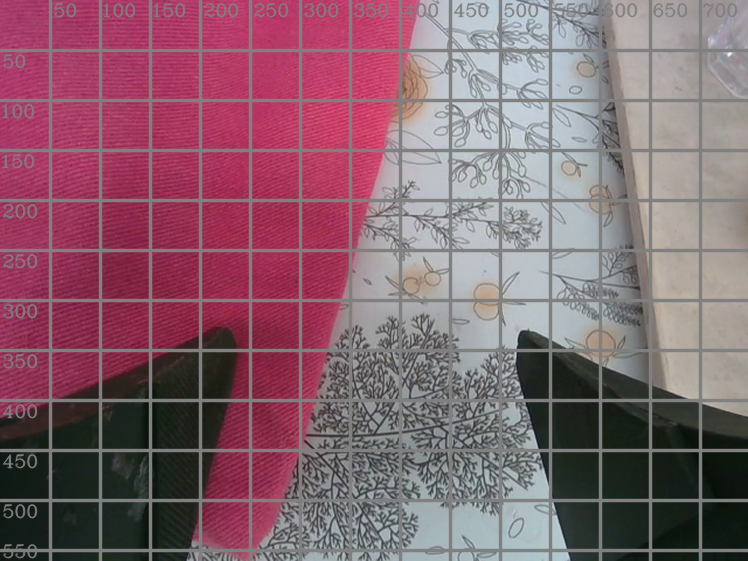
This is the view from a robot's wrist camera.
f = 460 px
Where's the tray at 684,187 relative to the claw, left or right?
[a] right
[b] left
a
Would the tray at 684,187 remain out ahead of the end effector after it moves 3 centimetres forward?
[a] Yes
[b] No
a
